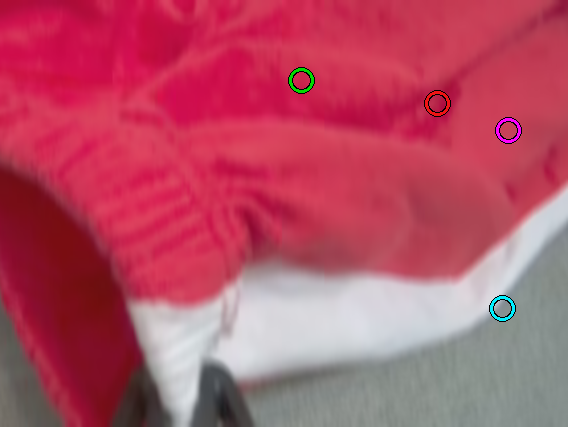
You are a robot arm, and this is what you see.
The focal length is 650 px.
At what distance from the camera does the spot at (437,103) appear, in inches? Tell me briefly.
The spot at (437,103) sits about 7.7 in away.

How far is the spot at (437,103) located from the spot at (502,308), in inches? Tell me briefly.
Straight line: 3.0 in.

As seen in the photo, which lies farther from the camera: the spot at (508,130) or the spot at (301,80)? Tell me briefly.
Looks like the spot at (508,130).

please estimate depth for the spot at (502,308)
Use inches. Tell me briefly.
Close to 9.0 in.

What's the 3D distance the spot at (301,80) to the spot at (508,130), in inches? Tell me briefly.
2.9 in

